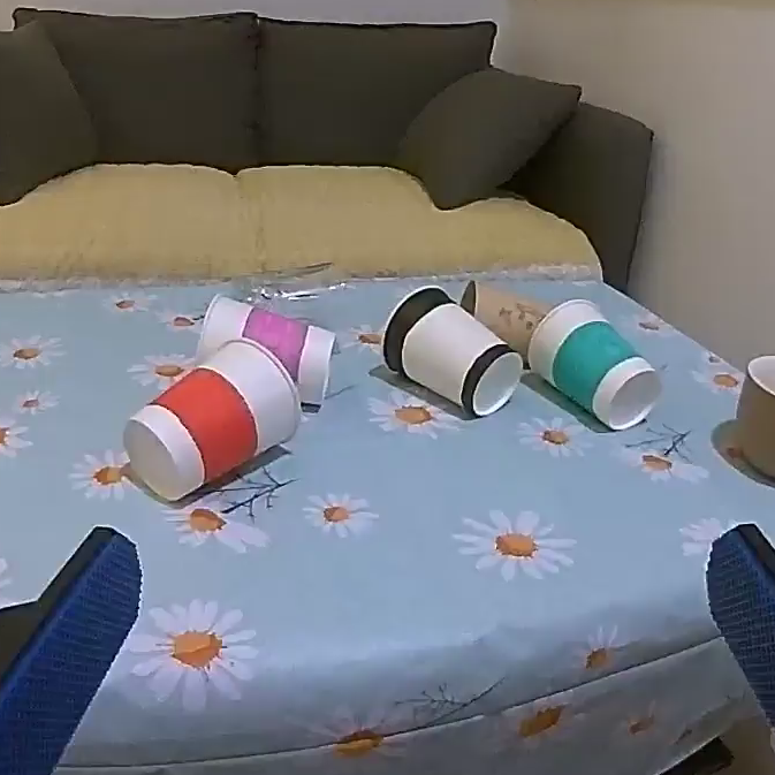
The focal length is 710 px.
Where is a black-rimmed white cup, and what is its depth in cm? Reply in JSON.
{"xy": [451, 352], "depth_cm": 52.2}
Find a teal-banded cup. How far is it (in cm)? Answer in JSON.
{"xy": [593, 364], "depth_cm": 52.4}
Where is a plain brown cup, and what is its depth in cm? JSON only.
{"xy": [509, 310], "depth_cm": 59.2}
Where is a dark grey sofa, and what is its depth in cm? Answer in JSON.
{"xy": [253, 131], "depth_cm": 148.3}
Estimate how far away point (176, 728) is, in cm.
27.3
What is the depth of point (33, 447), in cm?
41.5
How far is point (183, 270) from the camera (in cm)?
100.4
